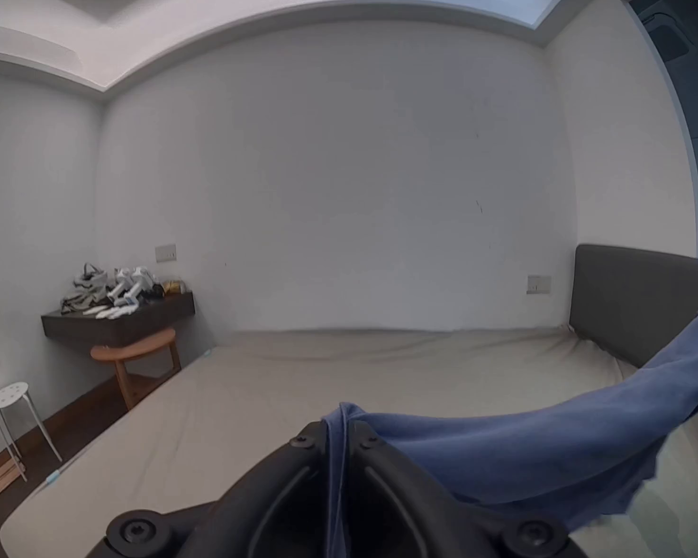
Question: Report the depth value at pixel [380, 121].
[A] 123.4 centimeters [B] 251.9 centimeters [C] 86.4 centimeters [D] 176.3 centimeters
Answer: A

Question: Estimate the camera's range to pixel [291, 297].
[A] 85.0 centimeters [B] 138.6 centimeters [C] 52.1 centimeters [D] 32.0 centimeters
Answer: B

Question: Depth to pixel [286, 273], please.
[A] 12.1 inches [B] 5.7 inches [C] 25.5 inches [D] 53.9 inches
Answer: D

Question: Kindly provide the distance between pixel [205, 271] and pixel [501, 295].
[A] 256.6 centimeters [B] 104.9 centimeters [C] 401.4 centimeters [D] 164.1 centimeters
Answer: D

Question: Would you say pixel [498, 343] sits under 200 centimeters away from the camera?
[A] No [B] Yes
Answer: B

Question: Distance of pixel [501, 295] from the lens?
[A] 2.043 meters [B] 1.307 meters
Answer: B

